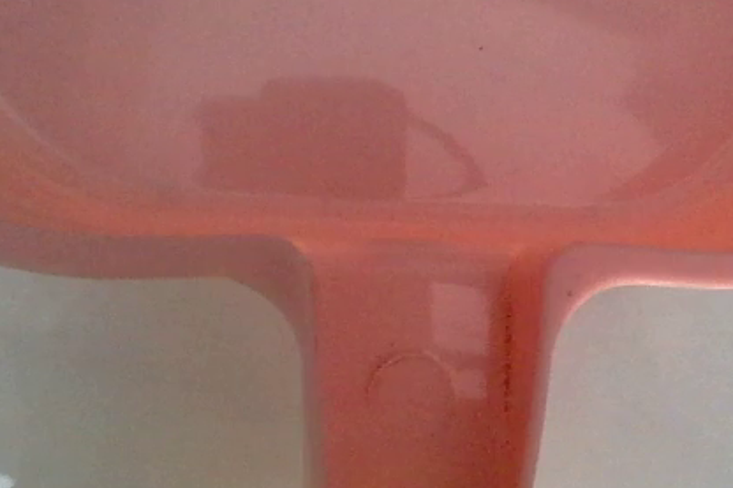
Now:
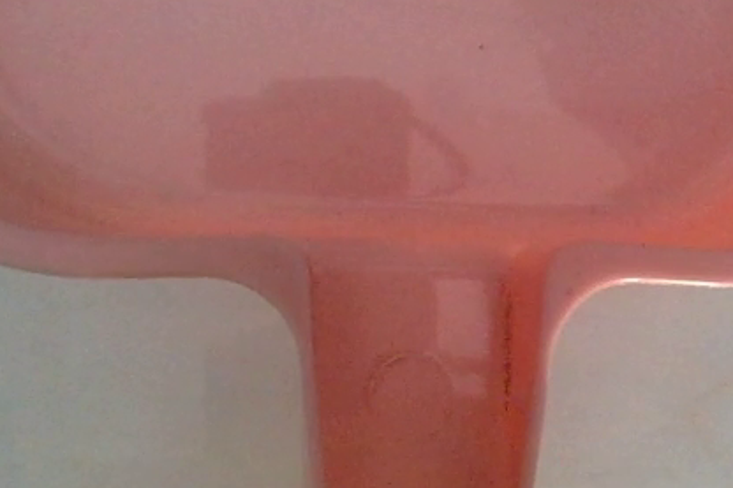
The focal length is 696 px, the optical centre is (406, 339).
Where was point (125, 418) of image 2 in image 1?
out of view
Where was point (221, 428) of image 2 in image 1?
out of view
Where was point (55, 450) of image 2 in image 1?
out of view
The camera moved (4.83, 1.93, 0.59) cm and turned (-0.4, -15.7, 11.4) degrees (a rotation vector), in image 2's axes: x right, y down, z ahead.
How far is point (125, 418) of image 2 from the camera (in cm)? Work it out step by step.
Match in image 1: out of view, so can't triangulate
Depth: about 11.1 cm
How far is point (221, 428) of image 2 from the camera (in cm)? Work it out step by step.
Match in image 1: out of view, so can't triangulate
Depth: about 11.2 cm
